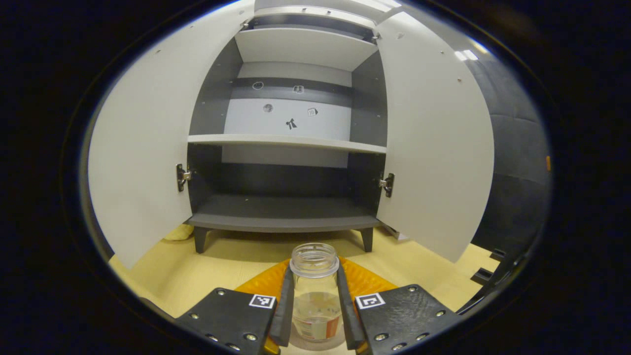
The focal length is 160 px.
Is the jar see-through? Yes, it's clear.
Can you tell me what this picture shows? A gripper holds a clear, open jar in front of a cabinet with its doors wide open.
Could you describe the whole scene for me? A white and dark grey cabinet on short legs stands on a pale yellowish floor, with both of its white doors swung open and its shelves looking empty. In the foreground, a gripper with black parts and black-and-white square markers grasps a transparent container. The round fisheye view leaves the edges of the picture black.
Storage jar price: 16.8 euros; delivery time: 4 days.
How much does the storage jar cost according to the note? The storage jar costs 16.8 euros.
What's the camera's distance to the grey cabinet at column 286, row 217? Its depth is about 38.2 centimeters.
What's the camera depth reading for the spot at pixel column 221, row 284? It's roughly 22.9 centimeters from the lens.
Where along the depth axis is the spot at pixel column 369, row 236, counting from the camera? It's 41.4 centimeters away.
